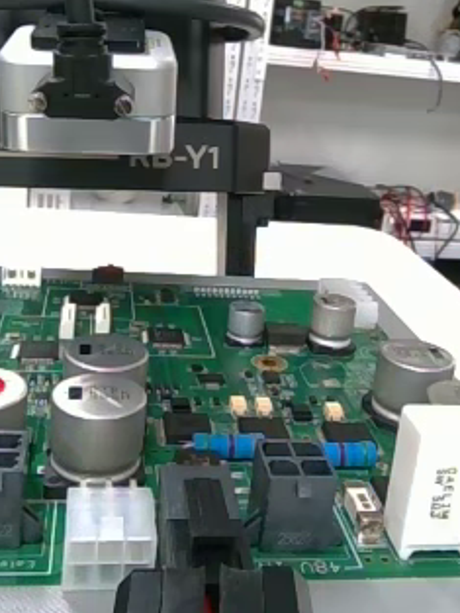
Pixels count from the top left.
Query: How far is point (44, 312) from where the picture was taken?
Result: Depth: 23.8 cm.
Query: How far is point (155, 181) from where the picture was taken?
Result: Depth: 24.3 cm.
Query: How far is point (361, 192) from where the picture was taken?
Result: Depth: 284.0 cm.
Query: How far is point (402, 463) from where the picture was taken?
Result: Depth: 14.3 cm.
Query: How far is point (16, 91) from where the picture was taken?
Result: Depth: 17.8 cm.
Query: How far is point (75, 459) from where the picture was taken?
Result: Depth: 15.4 cm.
